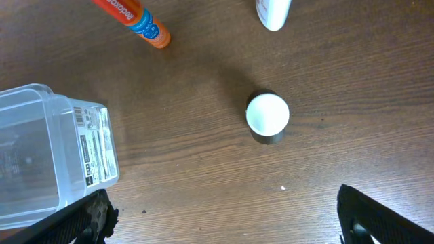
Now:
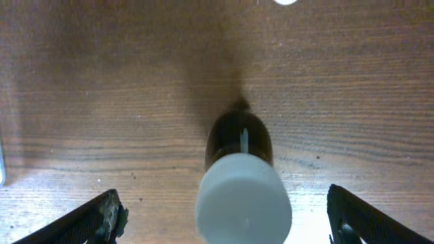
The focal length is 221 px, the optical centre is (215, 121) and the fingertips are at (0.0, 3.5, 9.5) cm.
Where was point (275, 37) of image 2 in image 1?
[274, 50]
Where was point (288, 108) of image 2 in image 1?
[294, 91]
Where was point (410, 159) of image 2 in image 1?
[389, 107]
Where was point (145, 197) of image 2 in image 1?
[210, 171]
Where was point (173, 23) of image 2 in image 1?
[211, 56]
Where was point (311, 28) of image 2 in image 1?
[296, 40]
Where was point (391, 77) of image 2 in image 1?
[357, 57]
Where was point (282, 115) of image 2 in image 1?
[291, 96]
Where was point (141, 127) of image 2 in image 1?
[201, 123]
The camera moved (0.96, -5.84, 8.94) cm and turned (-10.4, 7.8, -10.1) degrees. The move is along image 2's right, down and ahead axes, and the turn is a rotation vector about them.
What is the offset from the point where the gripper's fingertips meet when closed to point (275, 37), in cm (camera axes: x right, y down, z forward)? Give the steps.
Match in image 1: (274, 50)
Lens distortion: small
With the camera's turn undone = (274, 50) rotated by (10.4, -7.8, 10.1) degrees = (261, 15)
Parallax in y = 15 - 37 = -22 px
Pixels from centre = 15 - 121 = -106 px
Depth = (focal length × move down - pixels from centre × move ahead) / parallax = (221 × (-5.84) - (-106) × 8.94) / (-22) = (-1290.64 - (-947.64)) / (-22) = -343 / (-22) = 15.6 cm
Right of the camera = (x - centre x) × depth / focal length = (275 - 215) × 15.6 / 221 = 4.2 cm
Down from the camera = (y - centre y) × depth / focal length = (37 - 121) × 15.6 / 221 = -5.9 cm
Offset = (right, down, depth) - fingertips = (4.2, -5.9, 15.6) - (0.0, 3.5, 9.5) = (4.2, -9.4, 6.1) cm
Is that point where the fingertips would close? no
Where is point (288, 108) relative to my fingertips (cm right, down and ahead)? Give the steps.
Match in image 1: (294, 91)
Lens distortion: small
With the camera's turn undone = (294, 91) rotated by (10.4, -7.8, 10.1) degrees = (271, 63)
Parallax in y = 63 - 108 = -45 px
Pixels from centre = 63 - 121 = -58 px
Depth = (focal length × move down - pixels from centre × move ahead) / parallax = (221 × (-5.84) - (-58) × 8.94) / (-45) = (-1290.64 - (-518.52)) / (-45) = -772.12 / (-45) = 17.2 cm
Right of the camera = (x - centre x) × depth / focal length = (288 - 215) × 17.2 / 221 = 5.7 cm
Down from the camera = (y - centre y) × depth / focal length = (108 - 121) × 17.2 / 221 = -1.0 cm
Offset = (right, down, depth) - fingertips = (5.7, -1.0, 17.2) - (0.0, 3.5, 9.5) = (5.7, -4.5, 7.7) cm
Is that point where the fingertips would close? no
